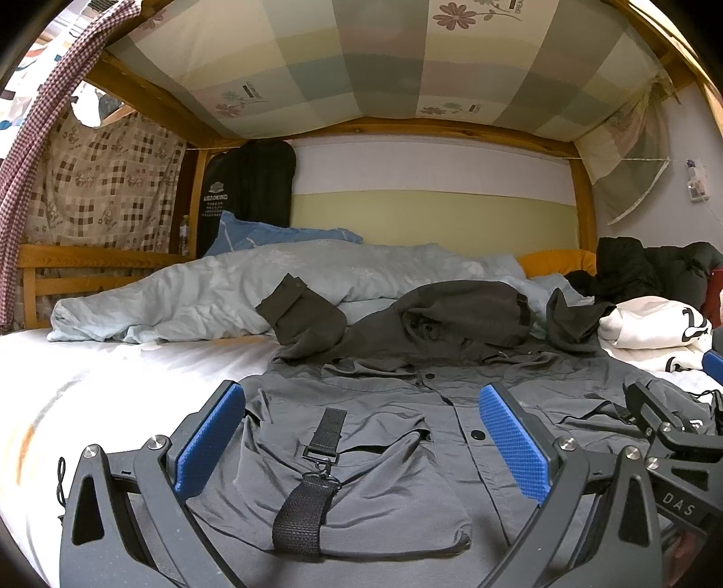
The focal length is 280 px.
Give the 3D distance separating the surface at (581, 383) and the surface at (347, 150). 127.0 cm
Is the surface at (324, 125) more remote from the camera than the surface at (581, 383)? yes
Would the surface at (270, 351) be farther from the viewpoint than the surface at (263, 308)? no
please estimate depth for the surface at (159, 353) 43.4 cm
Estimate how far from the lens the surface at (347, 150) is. 117.6 cm
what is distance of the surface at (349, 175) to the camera 119.0 cm
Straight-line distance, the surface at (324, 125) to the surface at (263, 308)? 91.3 cm
